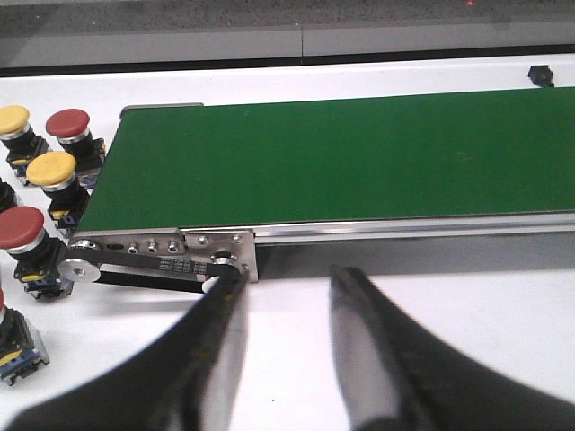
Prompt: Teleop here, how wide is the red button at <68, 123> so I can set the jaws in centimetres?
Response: 3.6 centimeters

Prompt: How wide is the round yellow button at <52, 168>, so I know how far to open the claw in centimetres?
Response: 3.7 centimeters

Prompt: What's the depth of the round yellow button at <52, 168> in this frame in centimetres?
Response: 35.9 centimeters

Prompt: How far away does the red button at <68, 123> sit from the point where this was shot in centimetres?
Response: 40.0 centimeters

